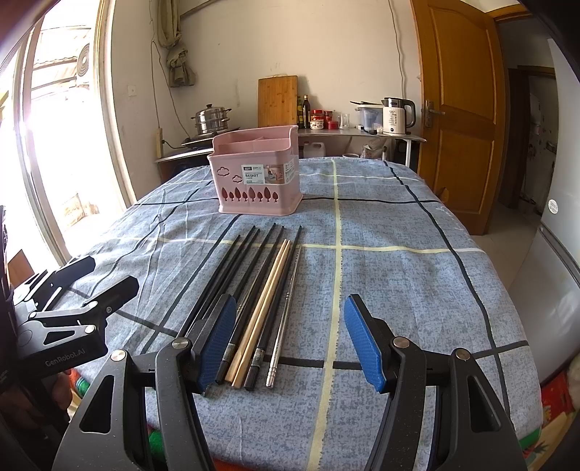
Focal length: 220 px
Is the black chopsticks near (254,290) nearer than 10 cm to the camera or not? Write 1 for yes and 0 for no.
0
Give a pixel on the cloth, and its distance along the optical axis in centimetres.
(398,271), 23.5 cm
